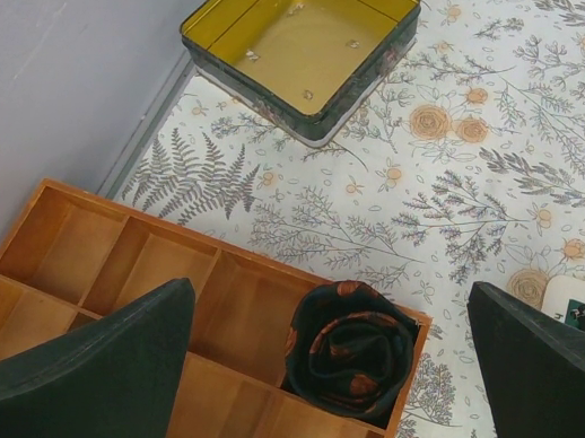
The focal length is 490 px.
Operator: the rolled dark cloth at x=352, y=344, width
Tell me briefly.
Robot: Somewhere near 8.7 centimetres.
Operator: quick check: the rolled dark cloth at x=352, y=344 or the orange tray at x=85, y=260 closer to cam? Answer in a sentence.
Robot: The rolled dark cloth is closer.
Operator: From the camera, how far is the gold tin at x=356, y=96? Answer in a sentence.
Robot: That's 45.9 centimetres.
